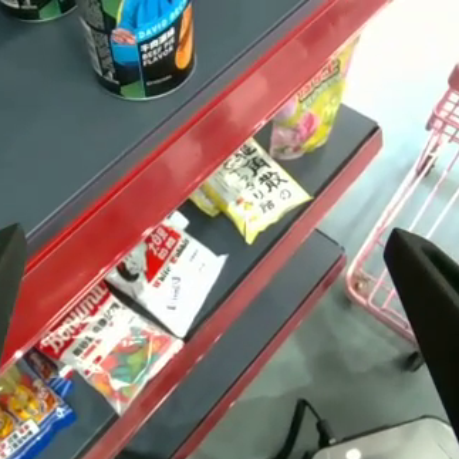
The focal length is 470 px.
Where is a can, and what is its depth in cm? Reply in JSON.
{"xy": [138, 30], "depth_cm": 24.1}
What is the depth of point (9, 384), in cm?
60.0
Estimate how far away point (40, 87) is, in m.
0.303
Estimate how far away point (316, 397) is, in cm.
109.9
